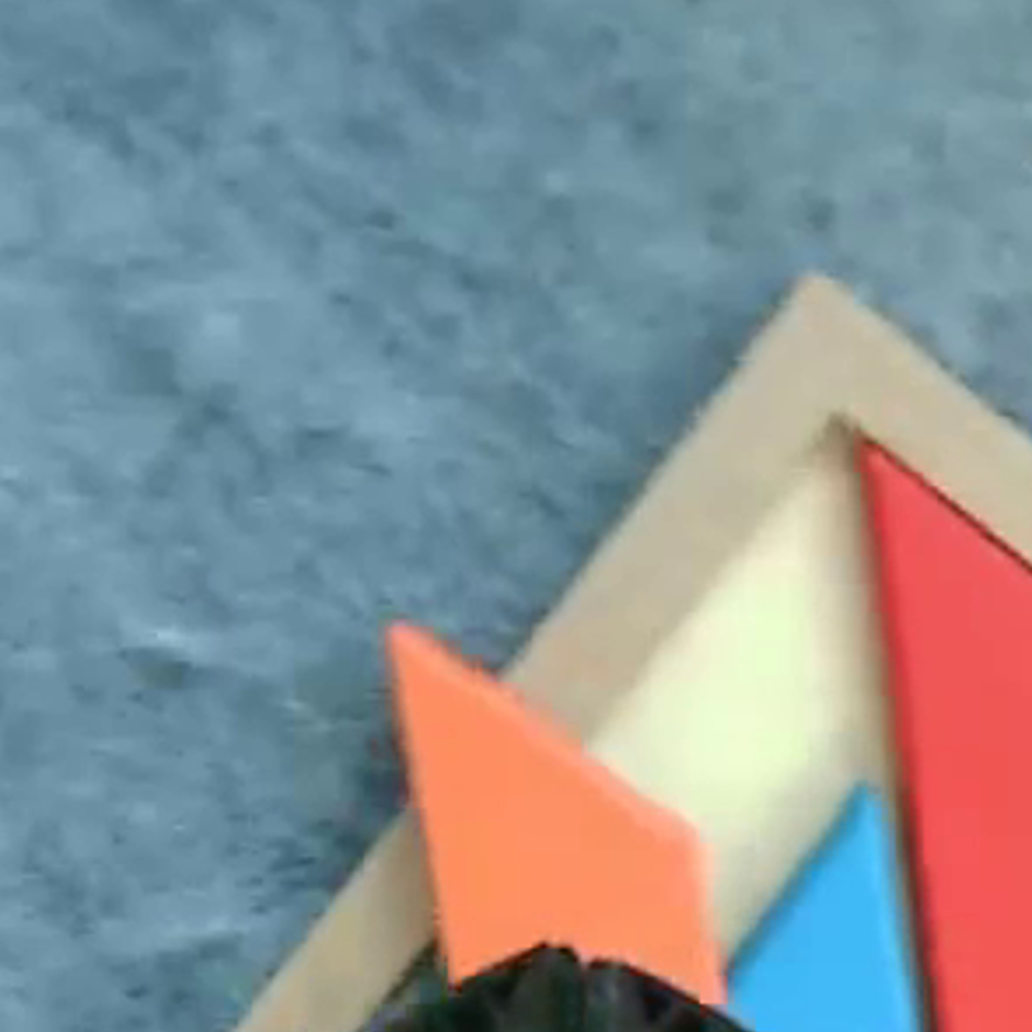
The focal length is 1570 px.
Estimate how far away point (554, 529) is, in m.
0.16
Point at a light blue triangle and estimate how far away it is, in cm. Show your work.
Pixel: (827, 991)
Opposite edges: (733, 990), (912, 958)
Span in pixels = √((912 - 733)² + (990 - 958)²) = 182 px
Real span ≈ 1.8 cm
Distance = focal length × real span / span in pixels = 1570 × 1.8 / 182 = 15.5 cm
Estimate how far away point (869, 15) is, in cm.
15.7
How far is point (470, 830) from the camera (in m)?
0.15
